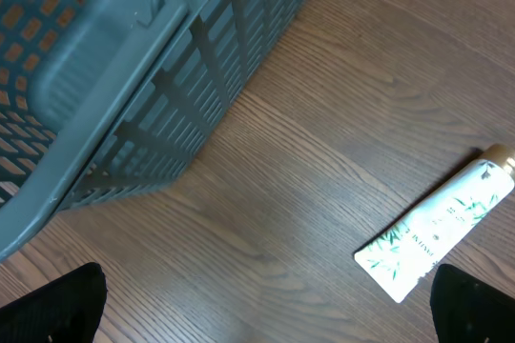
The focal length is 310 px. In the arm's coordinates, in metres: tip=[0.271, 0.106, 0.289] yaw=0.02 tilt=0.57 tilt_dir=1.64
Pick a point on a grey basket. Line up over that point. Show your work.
Grey basket: at (85, 129)
Going straight down, the gripper lands at: (269, 227)
Error right in the image ~ -0.081 m
Error up in the image ~ 0.057 m
Image right, in the arm's axes = (cos(yaw), sin(yaw)) = (cos(0.02), sin(0.02)) = (1.000, 0.020)
Image up, in the arm's axes = (-sin(yaw), cos(yaw)) = (-0.020, 1.000)
Move = error right * image right + error up * image up = -0.081 * (1.000, 0.020) + 0.057 * (-0.020, 1.000) = (-0.082, 0.055) m
New position = tip + move = (0.271, 0.106) + (-0.082, 0.055) = (0.189, 0.161) m
Length of the move = sqrt((-0.082)**2 + 0.055**2) = 0.099 m
Lined up before moving (within 0.02 m)? 0.099 >= 0.02, so no
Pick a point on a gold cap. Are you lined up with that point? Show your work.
Gold cap: at (501, 153)
Going straight down, the gripper lands at: (269, 227)
Error right in the image ~ 0.262 m
Error up in the image ~ 0.088 m
Image right, in the arm's axes = (cos(yaw), sin(yaw)) = (cos(0.02), sin(0.02)) = (1.000, 0.020)
Image up, in the arm's axes = (-sin(yaw), cos(yaw)) = (-0.020, 1.000)
Move = error right * image right + error up * image up = 0.262 * (1.000, 0.020) + 0.088 * (-0.020, 1.000) = (0.260, 0.093) m
New position = tip + move = (0.271, 0.106) + (0.260, 0.093) = (0.531, 0.199) m
Length of the move = sqrt(0.260**2 + 0.093**2) = 0.276 m
Lined up (within 0.02 m)? 0.276 >= 0.02, so no
